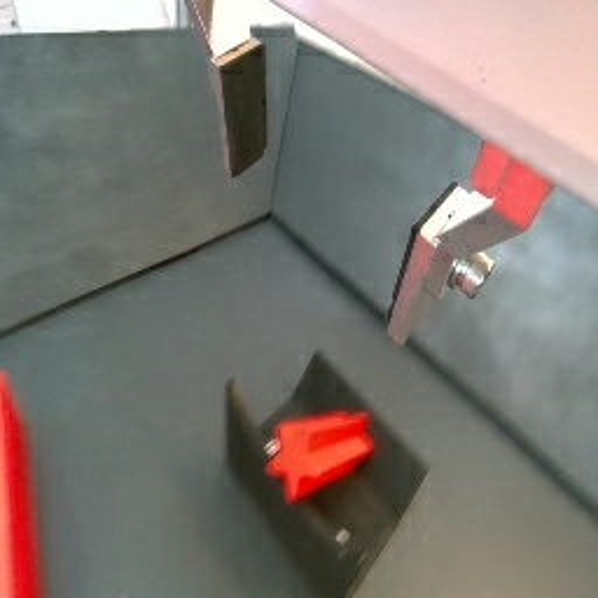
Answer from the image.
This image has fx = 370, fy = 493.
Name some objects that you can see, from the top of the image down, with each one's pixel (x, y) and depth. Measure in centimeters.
- red object: [517, 192]; 8.1 cm
- red object: [314, 452]; 22.8 cm
- black metal bracket: [323, 540]; 21.5 cm

